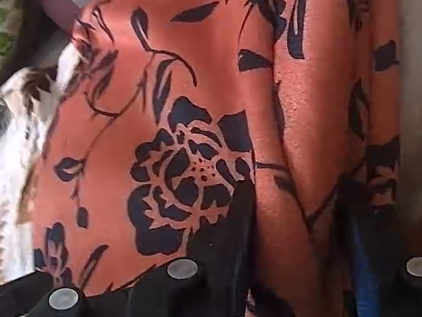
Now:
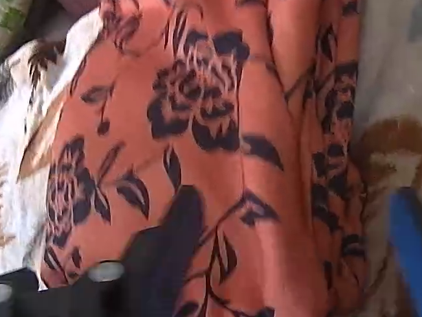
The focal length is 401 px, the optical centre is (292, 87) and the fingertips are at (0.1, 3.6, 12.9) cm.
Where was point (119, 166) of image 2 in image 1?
[100, 280]
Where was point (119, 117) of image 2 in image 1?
[97, 208]
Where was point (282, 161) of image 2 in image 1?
out of view
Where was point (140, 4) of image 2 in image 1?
[115, 39]
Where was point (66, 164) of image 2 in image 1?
[52, 257]
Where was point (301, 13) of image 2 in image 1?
[323, 82]
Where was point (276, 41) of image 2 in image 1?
[289, 131]
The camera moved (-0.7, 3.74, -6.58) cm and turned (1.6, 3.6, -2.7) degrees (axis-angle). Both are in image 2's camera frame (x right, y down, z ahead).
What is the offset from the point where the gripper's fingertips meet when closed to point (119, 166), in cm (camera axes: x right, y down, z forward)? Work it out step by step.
Same point in image 1: (100, 280)
Lens distortion: too large to triangulate
Depth by eye ≈ 19.5 cm
Right of the camera ≈ -9.2 cm
Down from the camera ≈ 4.2 cm
Offset = (right, down, depth) - fingertips = (-9.2, 4.2, 19.5) - (0.1, 3.6, 12.9) = (-9.3, 0.6, 6.6) cm
Between the fingers? no
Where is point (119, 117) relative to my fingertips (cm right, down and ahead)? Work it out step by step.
Same point in image 1: (97, 208)
Lens distortion: too large to triangulate
Depth by eye ≈ 21.6 cm
Right of the camera ≈ -10.0 cm
Down from the camera ≈ 1.7 cm
Offset = (right, down, depth) - fingertips = (-10.0, 1.7, 21.6) - (0.1, 3.6, 12.9) = (-10.1, -1.9, 8.7) cm
Between the fingers? no
